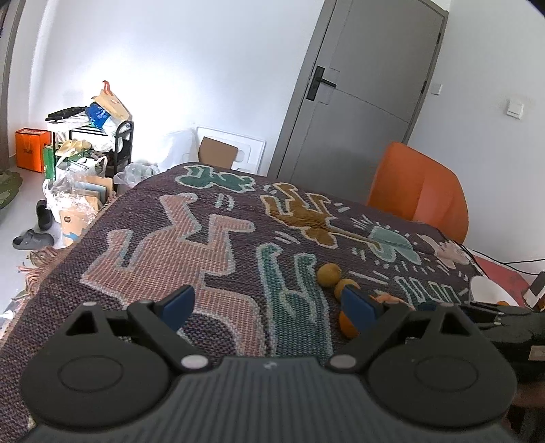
Work out whether point (62, 233) or point (407, 135) is the more distant one.
A: point (407, 135)
B: point (62, 233)
A
At what distance from the camera does point (145, 208) appear?
A: 52 centimetres
B: 29 centimetres
B
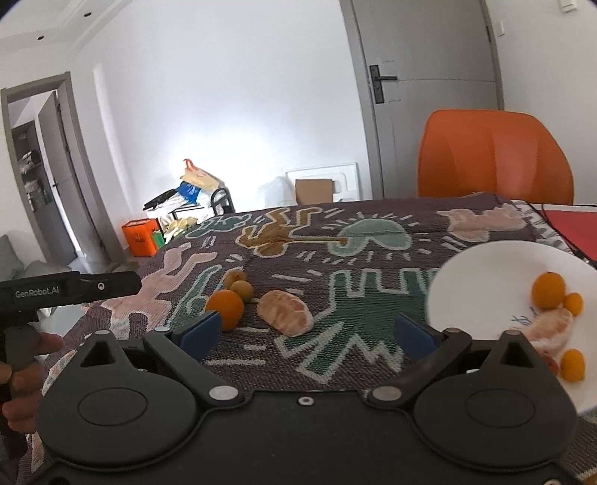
Work out whether point (272, 462) or point (180, 72) is the more distant one.
A: point (180, 72)
B: point (272, 462)
A
At what distance from the camera does point (78, 324) appear?
A: 32 centimetres
B: 16 centimetres
A
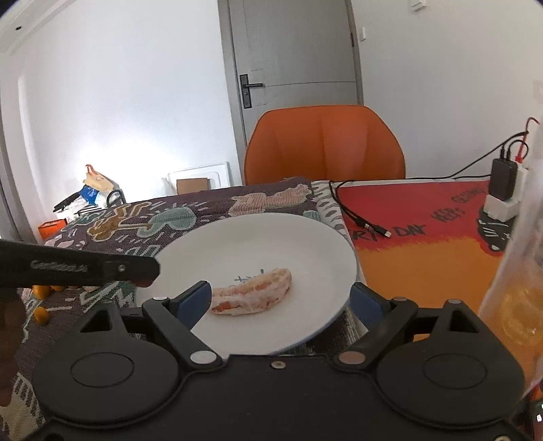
Work out whether point (373, 125) or point (227, 129) is the more distant one.
A: point (373, 125)
B: point (227, 129)
B
At what distance from the camera does point (186, 284) appear?
A: 12 centimetres
B: 25 centimetres
B
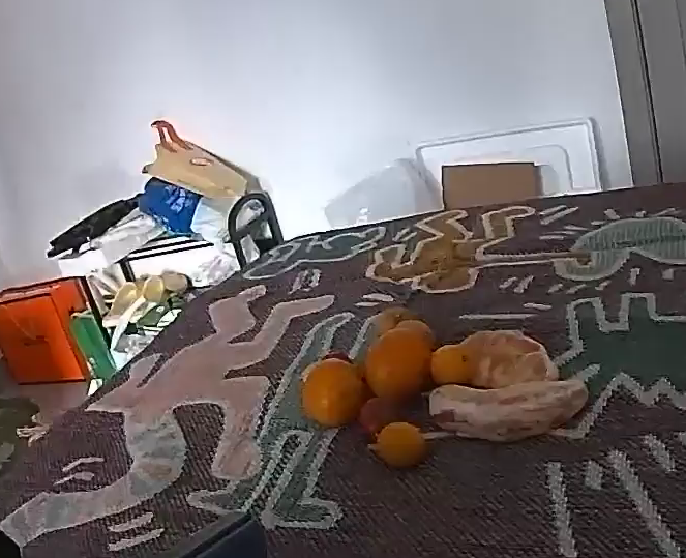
Work out whether point (426, 439) or point (274, 219) is the more distant one.
A: point (426, 439)
B: point (274, 219)
B
At what distance from the camera does point (558, 260) appear?
A: 30 centimetres
B: 57 centimetres
B
